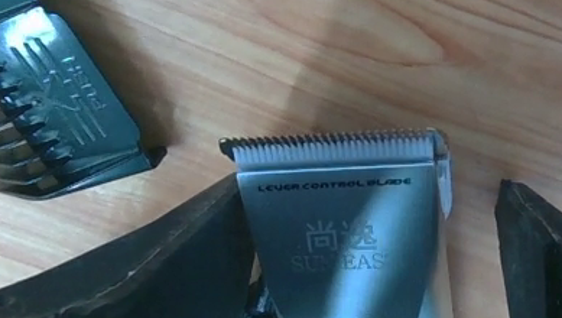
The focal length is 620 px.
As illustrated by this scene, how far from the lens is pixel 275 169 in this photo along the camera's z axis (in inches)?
4.76

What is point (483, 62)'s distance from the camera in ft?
0.412

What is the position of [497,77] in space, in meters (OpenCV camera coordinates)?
(0.047, -0.017, 0.127)

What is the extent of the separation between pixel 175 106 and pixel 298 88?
3.0cm

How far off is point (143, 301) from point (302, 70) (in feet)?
0.212

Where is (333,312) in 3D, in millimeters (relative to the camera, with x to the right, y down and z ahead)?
(11, 31, 128)

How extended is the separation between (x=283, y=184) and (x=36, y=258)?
100 mm

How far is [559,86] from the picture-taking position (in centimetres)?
12.5

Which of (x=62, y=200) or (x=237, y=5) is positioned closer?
(x=237, y=5)

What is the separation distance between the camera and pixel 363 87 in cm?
13.6

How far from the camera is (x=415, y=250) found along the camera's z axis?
120 millimetres

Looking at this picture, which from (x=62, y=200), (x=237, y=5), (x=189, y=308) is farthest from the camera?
(x=62, y=200)

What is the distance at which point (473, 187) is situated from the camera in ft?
0.474

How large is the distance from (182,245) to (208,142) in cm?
5.1

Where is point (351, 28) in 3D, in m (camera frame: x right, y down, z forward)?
(0.015, -0.027, 0.128)

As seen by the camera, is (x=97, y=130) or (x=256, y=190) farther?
(x=97, y=130)

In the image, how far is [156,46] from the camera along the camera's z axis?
142 mm

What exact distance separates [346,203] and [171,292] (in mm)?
36

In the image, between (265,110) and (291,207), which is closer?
(291,207)

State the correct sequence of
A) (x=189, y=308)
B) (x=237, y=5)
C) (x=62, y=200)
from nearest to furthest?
1. (x=189, y=308)
2. (x=237, y=5)
3. (x=62, y=200)

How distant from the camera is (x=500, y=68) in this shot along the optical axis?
125mm

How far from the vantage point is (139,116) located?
154mm
